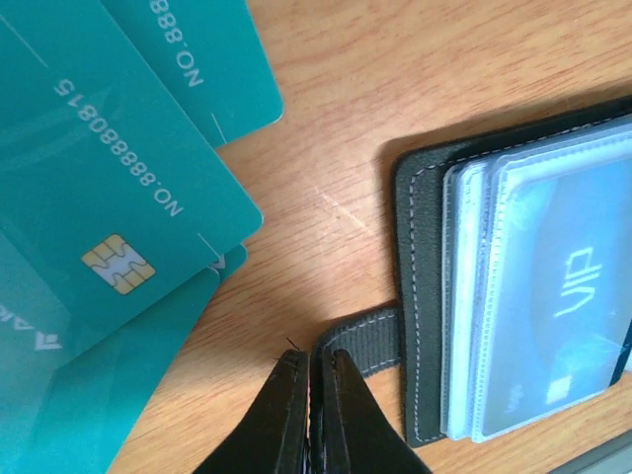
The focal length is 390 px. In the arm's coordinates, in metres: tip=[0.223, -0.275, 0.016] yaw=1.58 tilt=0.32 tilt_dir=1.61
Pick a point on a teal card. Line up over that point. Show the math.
Teal card: at (200, 44)
Spot straight below the gripper: (312, 365)
Gap right in the picture ≈ -0.018 m
Gap up in the picture ≈ 0.073 m
Picture right, in the arm's axes = (cos(yaw), sin(yaw)) = (cos(1.58), sin(1.58)) = (-0.009, 1.000)
Picture up, in the arm's axes = (-sin(yaw), cos(yaw)) = (-1.000, -0.009)
Move = gap right · picture right + gap up · picture up = -0.018 · (-0.009, 1.000) + 0.073 · (-1.000, -0.009) = (-0.073, -0.019) m
Target = tip + move = (0.223, -0.275) + (-0.073, -0.019) = (0.150, -0.294) m
Distance to move = √((-0.073)² + (-0.019)²) = 0.075 m
Lined up before the move (within 0.02 m)? 0.075 ≥ 0.02, so no
